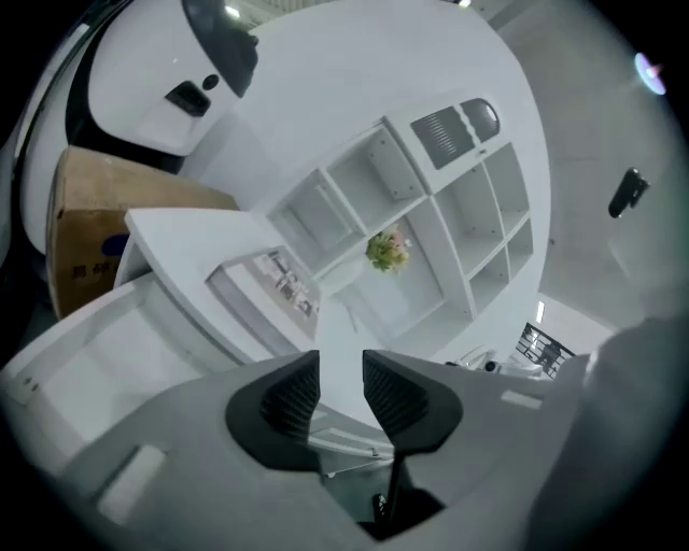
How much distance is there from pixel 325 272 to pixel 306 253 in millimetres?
256

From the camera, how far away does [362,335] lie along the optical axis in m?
0.712

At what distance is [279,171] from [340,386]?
82.4cm

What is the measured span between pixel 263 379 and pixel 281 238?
0.550m

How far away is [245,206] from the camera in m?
0.659

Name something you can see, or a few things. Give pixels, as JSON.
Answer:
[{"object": "drawer", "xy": [87, 345]}]

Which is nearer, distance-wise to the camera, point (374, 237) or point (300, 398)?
point (300, 398)

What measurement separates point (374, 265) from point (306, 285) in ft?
0.817

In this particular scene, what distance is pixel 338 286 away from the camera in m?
0.575

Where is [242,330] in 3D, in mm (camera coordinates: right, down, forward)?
(-132, 75, 185)

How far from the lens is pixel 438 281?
893 millimetres

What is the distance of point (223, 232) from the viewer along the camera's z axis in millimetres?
266

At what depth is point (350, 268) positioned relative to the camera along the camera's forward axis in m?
0.552

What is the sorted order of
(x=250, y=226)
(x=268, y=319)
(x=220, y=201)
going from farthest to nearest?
1. (x=220, y=201)
2. (x=250, y=226)
3. (x=268, y=319)

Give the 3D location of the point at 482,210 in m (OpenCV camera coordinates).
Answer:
(0.684, -0.312, 0.630)

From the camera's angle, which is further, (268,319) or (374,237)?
(374,237)

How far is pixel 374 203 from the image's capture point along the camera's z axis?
0.711 meters

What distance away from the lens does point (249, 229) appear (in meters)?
0.377
